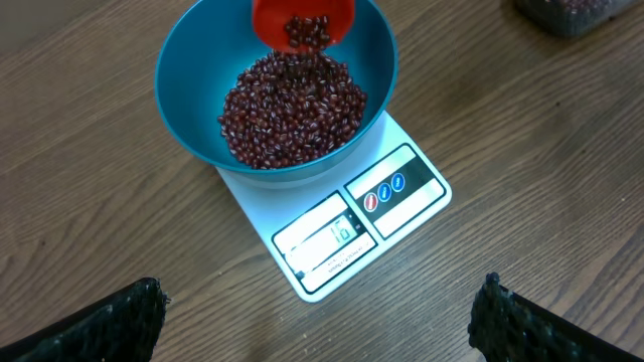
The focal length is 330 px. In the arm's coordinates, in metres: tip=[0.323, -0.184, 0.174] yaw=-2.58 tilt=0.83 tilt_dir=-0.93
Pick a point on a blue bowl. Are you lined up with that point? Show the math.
Blue bowl: pixel (213, 46)
Spot straight below the gripper: (339, 305)
Error right in the picture ≈ -0.100 m
Error up in the picture ≈ 0.196 m
Picture right, in the arm's axes = (cos(yaw), sin(yaw)) = (cos(-2.58), sin(-2.58)) = (-0.846, -0.533)
Picture up, in the arm's axes = (-sin(yaw), cos(yaw)) = (0.533, -0.846)
Move = error right × picture right + error up × picture up = -0.100 × (-0.846, -0.533) + 0.196 × (0.533, -0.846) = (0.189, -0.113) m
Goal = tip + move = (0.323, -0.184) + (0.189, -0.113) = (0.512, -0.297) m
Length of the move = √(0.189² + (-0.113)²) = 0.220 m
Lined up (within 0.02 m)? 0.220 ≥ 0.02, so no
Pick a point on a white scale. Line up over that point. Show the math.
White scale: pixel (332, 219)
Spot straight below the gripper: (339, 305)
Error right in the picture ≈ -0.004 m
Error up in the picture ≈ 0.064 m
Picture right, in the arm's axes = (cos(yaw), sin(yaw)) = (cos(-2.58), sin(-2.58)) = (-0.846, -0.533)
Picture up, in the arm's axes = (-sin(yaw), cos(yaw)) = (0.533, -0.846)
Move = error right × picture right + error up × picture up = -0.004 × (-0.846, -0.533) + 0.064 × (0.533, -0.846) = (0.037, -0.052) m
Goal = tip + move = (0.323, -0.184) + (0.037, -0.052) = (0.360, -0.236) m
Length of the move = √(0.037² + (-0.052)²) = 0.064 m
Lined up already (within 0.02 m)? 0.064 ≥ 0.02, so no
